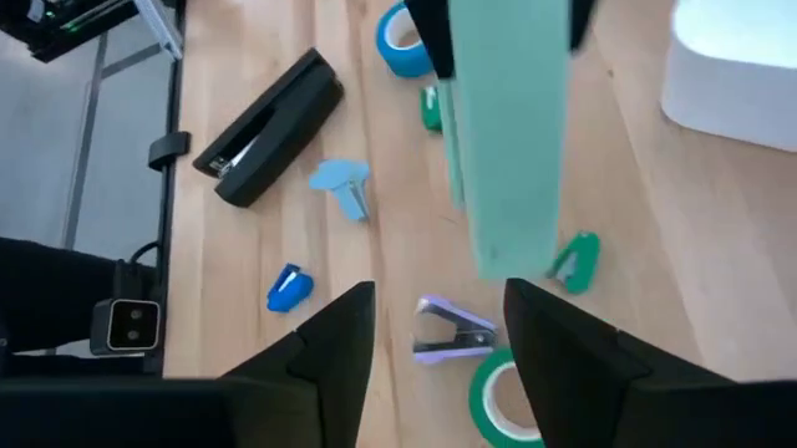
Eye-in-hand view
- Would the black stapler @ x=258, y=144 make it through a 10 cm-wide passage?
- yes
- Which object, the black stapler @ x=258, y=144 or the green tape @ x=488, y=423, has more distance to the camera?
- the black stapler
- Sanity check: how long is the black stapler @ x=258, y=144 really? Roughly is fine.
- 15 cm
